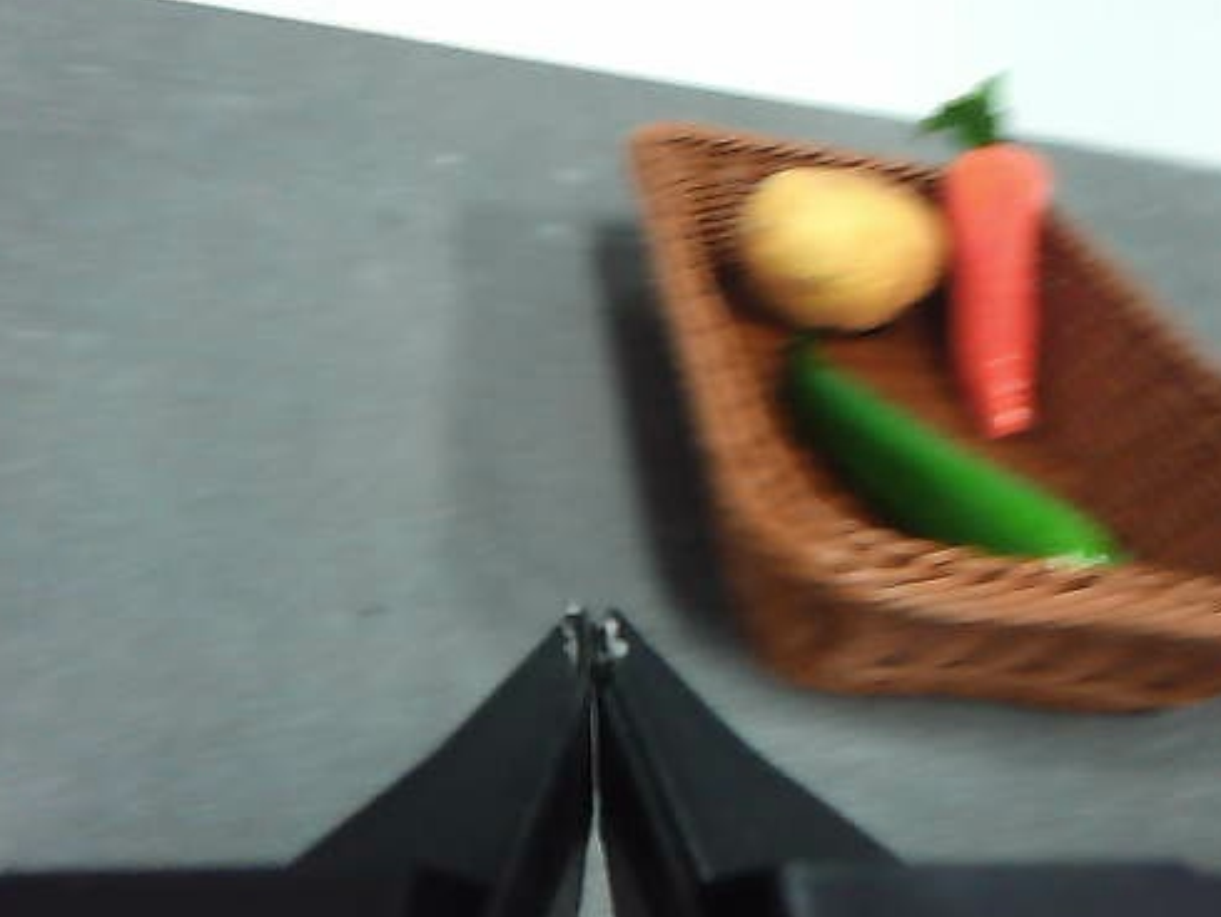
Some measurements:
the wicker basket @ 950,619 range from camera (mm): 255
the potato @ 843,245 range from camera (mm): 418
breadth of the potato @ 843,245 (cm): 8.4
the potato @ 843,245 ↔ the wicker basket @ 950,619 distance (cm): 19.7
